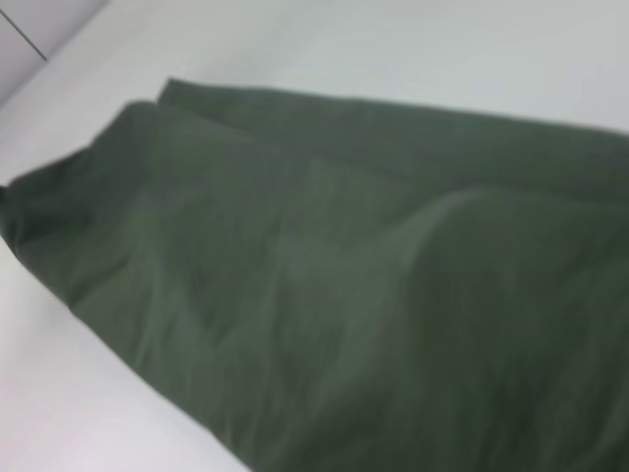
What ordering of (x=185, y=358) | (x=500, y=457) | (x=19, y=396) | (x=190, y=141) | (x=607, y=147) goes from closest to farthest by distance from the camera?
(x=500, y=457) < (x=607, y=147) < (x=185, y=358) < (x=19, y=396) < (x=190, y=141)

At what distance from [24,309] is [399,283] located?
0.34m

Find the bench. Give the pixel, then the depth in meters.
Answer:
(393, 49), 0.479 meters

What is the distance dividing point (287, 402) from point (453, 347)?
93 mm

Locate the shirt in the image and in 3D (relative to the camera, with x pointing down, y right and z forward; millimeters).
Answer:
[345, 285], at (29, 15, 353)

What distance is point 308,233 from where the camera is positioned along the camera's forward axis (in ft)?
1.29

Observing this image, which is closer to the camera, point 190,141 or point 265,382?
point 265,382

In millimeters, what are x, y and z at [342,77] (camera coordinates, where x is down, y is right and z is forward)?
(-132, 18, 490)

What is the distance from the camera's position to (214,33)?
2.139ft

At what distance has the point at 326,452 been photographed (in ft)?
0.95

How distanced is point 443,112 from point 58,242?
1.112ft

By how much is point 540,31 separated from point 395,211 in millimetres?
168

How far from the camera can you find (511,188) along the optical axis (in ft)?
1.10

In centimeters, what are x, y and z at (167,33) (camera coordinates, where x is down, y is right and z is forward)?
(-24.2, -18.1, 71.2)

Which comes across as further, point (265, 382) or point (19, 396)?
point (19, 396)

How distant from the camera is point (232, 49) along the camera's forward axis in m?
0.61

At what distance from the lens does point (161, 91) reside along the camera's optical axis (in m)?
0.61

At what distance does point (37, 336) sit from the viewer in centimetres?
46.7

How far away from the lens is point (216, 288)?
403mm
